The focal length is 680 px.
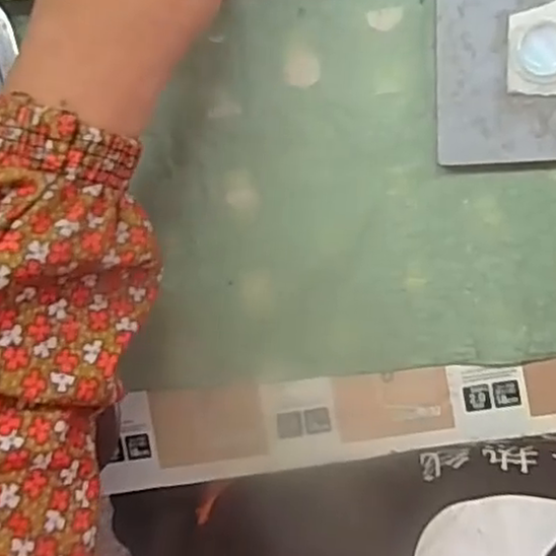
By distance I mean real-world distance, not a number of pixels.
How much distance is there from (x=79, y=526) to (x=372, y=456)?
0.506 ft

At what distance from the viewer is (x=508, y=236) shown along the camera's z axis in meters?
0.333

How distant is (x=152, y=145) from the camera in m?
0.346

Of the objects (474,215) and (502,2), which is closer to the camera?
(502,2)

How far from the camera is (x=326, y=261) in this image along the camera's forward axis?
350mm

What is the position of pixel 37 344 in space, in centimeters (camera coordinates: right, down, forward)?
(-8.5, 2.1, 25.2)

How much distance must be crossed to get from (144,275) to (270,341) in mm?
90

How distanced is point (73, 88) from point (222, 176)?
114mm

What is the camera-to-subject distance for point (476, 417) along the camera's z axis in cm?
35.3

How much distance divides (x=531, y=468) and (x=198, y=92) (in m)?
0.232

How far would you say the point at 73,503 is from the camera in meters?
0.270

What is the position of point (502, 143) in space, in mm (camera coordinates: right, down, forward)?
(109, -66, 318)

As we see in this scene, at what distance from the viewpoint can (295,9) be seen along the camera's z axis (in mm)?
327

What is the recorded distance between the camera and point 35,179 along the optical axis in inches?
9.24

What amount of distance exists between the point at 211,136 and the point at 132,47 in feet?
0.336

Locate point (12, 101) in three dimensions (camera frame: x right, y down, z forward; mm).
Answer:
(-95, -65, 241)

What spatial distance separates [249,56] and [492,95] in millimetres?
123

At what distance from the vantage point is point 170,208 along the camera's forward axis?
13.95 inches

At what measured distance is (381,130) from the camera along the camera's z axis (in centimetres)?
33.2
